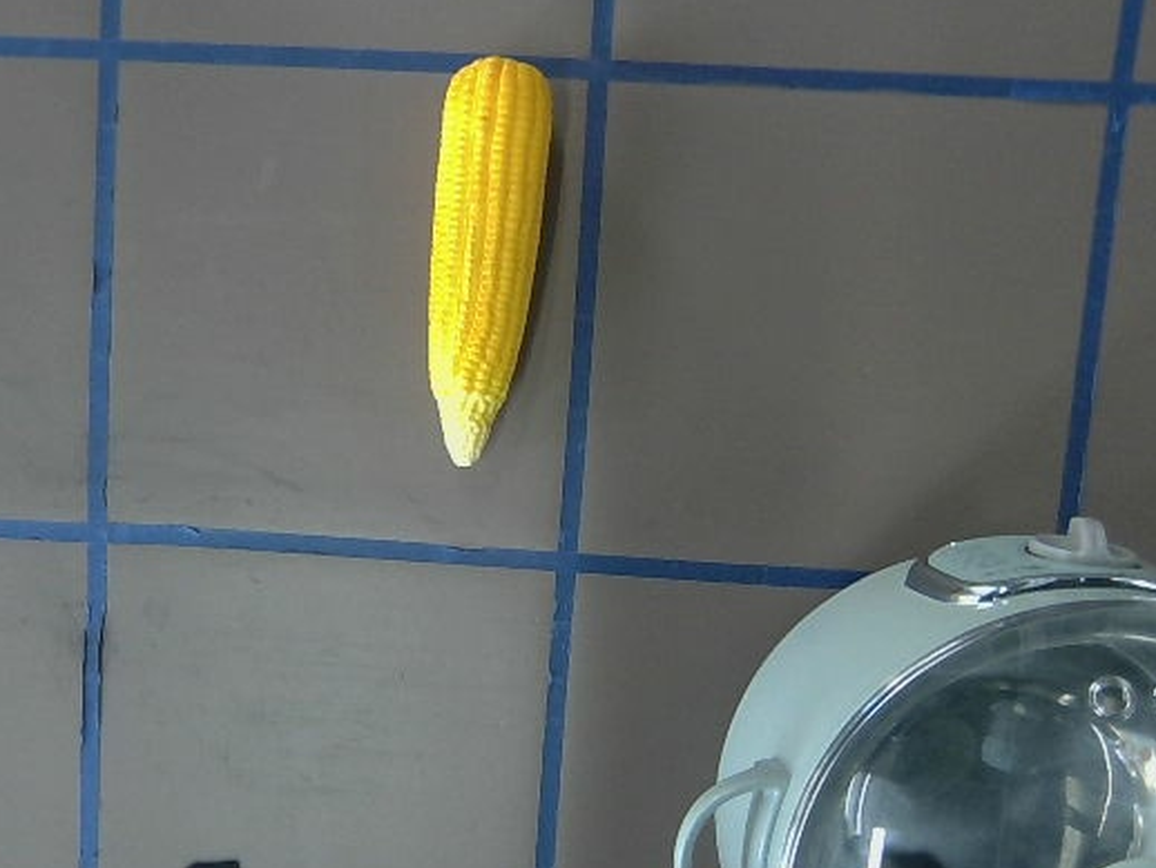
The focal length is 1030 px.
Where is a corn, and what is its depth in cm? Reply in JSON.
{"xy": [496, 126], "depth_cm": 46.0}
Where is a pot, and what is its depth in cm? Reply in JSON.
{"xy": [971, 708], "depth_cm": 45.5}
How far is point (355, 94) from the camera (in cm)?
50.1
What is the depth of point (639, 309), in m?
0.504
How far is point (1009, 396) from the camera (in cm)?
49.7
